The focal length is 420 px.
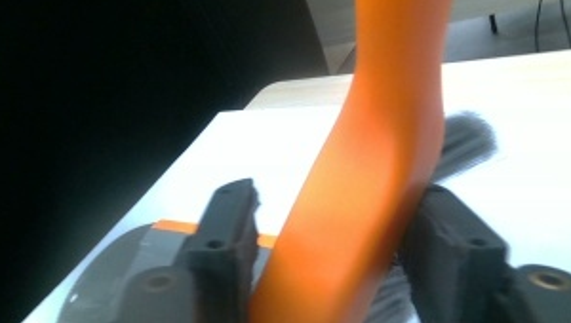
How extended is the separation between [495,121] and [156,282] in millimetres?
319

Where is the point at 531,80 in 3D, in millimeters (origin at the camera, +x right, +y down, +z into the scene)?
(220, -72, 370)

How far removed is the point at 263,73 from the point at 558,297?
1.200 metres

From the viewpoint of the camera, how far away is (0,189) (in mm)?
687

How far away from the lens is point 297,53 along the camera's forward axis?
4.196 ft

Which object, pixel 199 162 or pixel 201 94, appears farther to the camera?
pixel 201 94

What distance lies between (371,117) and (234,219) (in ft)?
0.112

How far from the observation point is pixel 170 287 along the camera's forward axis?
6.5cm

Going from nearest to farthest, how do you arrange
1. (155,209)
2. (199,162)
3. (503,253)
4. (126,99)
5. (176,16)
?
(503,253), (155,209), (199,162), (126,99), (176,16)

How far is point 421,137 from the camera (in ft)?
0.273

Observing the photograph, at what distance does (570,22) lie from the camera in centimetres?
148.0

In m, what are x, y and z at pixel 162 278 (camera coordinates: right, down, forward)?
(-0.020, 0.020, 0.068)

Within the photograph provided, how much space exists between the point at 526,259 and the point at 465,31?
5.876ft

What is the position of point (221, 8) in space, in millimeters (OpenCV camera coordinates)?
(-166, -398, 1106)

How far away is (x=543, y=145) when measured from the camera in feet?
0.928

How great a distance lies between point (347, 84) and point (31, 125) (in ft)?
1.871

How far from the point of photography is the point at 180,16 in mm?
1057

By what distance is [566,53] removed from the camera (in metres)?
0.378

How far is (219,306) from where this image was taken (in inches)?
2.91

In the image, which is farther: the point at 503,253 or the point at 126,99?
the point at 126,99

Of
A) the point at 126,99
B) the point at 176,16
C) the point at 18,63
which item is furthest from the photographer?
the point at 176,16

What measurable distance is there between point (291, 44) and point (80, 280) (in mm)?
1033
